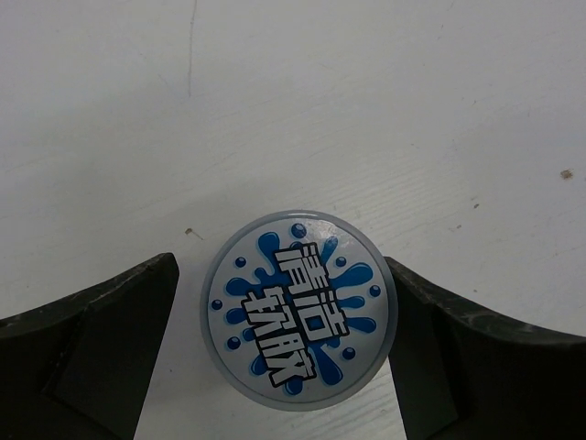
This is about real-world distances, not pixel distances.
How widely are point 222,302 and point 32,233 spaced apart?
0.427ft

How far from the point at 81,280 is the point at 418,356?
16.2cm

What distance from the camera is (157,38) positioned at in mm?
196

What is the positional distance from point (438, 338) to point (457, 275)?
0.114 metres

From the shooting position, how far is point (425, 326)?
3.71 inches

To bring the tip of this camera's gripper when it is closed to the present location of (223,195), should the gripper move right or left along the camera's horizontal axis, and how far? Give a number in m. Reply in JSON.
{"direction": "left", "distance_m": 0.027}

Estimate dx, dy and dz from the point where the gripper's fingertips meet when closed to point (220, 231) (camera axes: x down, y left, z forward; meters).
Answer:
(-0.013, 0.029, 0.036)

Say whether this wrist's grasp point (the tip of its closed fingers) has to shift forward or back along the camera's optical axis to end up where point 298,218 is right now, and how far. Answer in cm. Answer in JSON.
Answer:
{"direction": "back", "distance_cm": 3.1}

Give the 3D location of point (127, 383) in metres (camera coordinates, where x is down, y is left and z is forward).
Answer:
(0.049, 0.048, 0.108)

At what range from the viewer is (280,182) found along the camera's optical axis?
0.189 meters

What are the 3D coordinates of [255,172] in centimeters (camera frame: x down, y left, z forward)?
(-2.7, 1.6, 18.9)

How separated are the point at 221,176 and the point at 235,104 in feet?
0.131

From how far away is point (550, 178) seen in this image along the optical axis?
0.195m

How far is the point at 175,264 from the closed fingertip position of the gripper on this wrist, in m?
0.044

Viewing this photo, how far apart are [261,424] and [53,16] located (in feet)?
0.798

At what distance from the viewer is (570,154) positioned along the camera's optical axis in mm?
197

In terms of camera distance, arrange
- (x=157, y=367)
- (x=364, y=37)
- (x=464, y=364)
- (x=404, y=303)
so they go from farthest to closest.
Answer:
(x=364, y=37)
(x=157, y=367)
(x=404, y=303)
(x=464, y=364)

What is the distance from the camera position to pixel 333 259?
116 millimetres

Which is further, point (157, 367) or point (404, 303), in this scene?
point (157, 367)

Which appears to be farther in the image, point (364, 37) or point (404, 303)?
point (364, 37)

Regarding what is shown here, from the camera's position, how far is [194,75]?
0.638ft

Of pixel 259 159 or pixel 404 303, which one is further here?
pixel 259 159

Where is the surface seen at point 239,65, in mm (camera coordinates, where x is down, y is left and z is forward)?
(-86, 26, 196)

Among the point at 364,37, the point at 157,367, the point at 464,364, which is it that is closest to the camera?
the point at 464,364

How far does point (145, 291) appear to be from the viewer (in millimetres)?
121

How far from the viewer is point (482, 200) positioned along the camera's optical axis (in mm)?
192

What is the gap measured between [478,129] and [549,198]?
0.176ft
